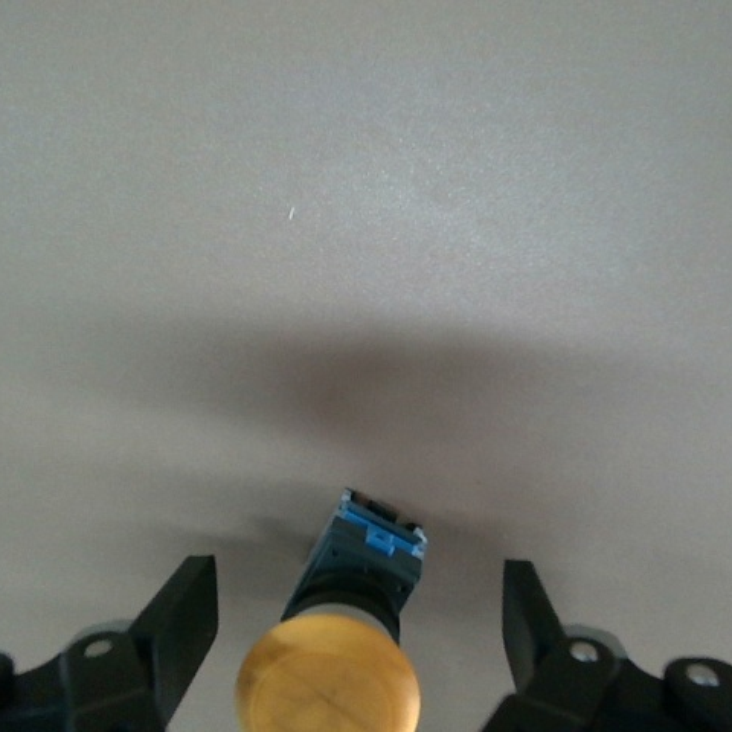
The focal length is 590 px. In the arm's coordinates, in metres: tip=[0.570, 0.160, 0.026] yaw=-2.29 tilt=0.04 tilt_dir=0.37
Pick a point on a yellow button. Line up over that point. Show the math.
Yellow button: pixel (331, 671)
Spot straight below the gripper: (364, 583)
Offset right in the picture ≈ -0.002 m
Offset up in the picture ≈ 0.006 m (measured parallel to the ground, though from here the point appears below the landing spot)
Picture right, in the arm's axes = (cos(yaw), sin(yaw)) = (cos(-2.29), sin(-2.29)) = (-0.659, -0.752)
Picture up, in the arm's axes = (-sin(yaw), cos(yaw)) = (0.752, -0.659)
Move = offset right * picture right + offset up * picture up = -0.002 * (-0.659, -0.752) + 0.006 * (0.752, -0.659) = (0.006, -0.002) m
New position = tip + move = (0.570, 0.160) + (0.006, -0.002) = (0.576, 0.158) m
Length of the move = sqrt(0.006^2 + (-0.002)^2) = 0.006 m
Lined up before moving (within 0.02 m)? 0.006 < 0.02, so yes
